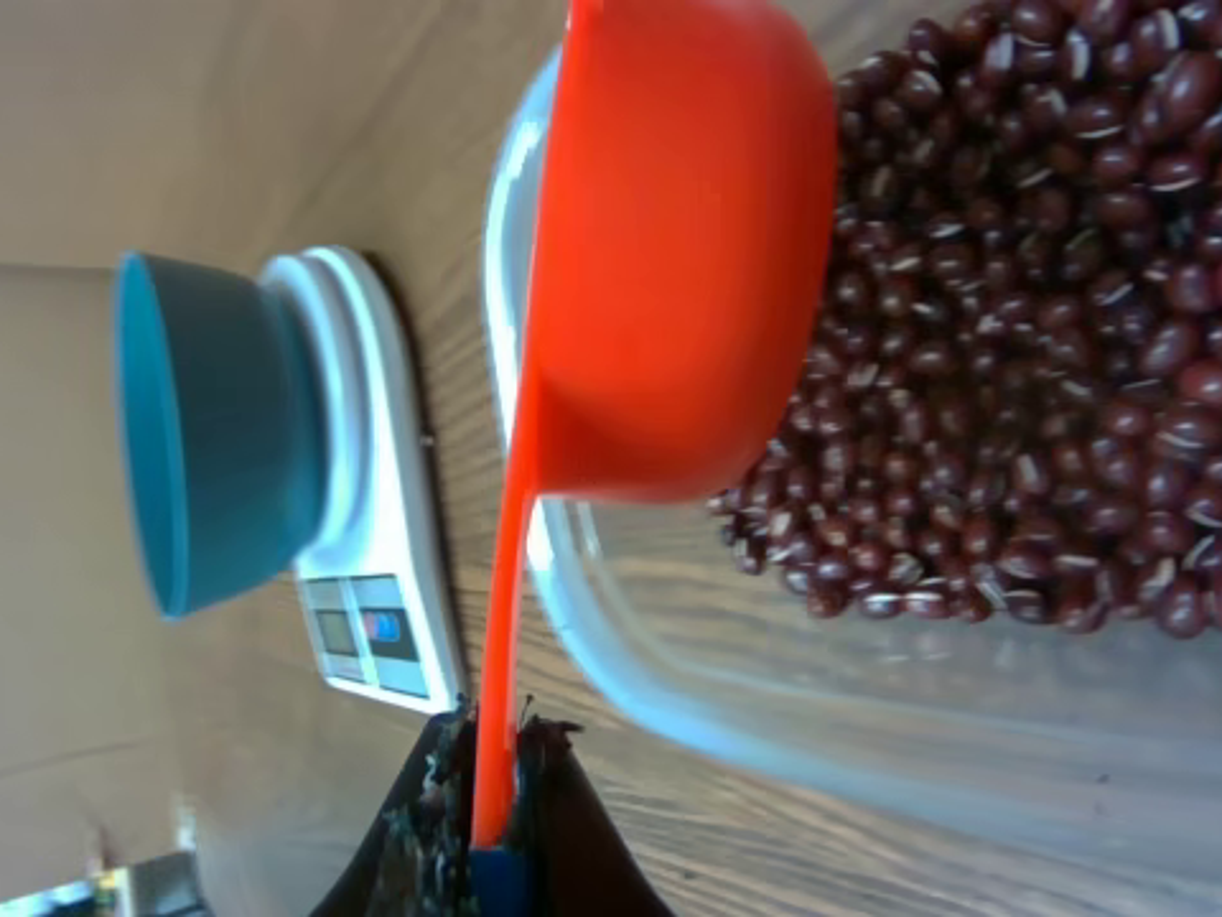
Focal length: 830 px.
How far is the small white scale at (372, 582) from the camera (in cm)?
38.5
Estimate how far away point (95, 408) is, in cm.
106.6
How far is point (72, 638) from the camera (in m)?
1.038
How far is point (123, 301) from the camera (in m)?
0.406
